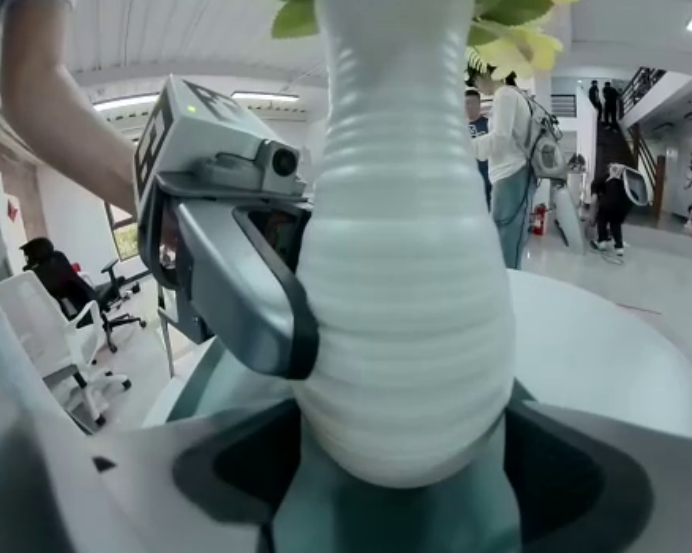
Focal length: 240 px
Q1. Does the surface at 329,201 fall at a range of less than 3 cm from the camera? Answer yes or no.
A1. no

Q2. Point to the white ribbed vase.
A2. 406,312

